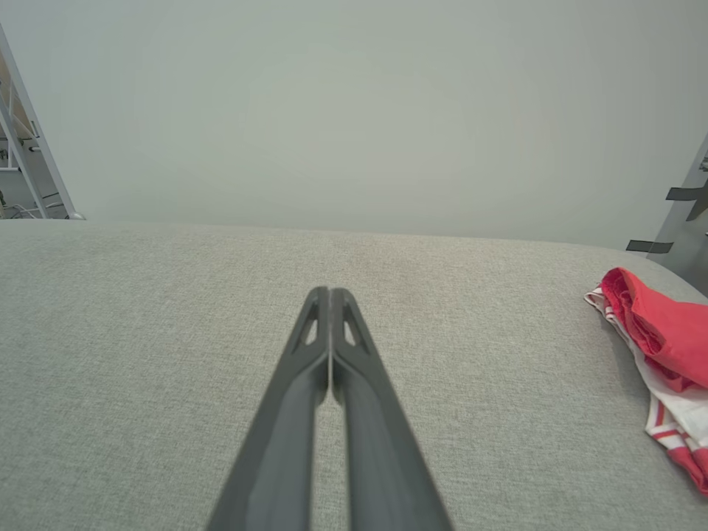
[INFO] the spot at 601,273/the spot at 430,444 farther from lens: the spot at 601,273
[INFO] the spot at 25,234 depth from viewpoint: 455 mm
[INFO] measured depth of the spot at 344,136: 621 mm
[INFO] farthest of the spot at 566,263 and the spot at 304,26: the spot at 304,26
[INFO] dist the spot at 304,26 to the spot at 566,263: 491 mm
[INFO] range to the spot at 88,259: 393 mm
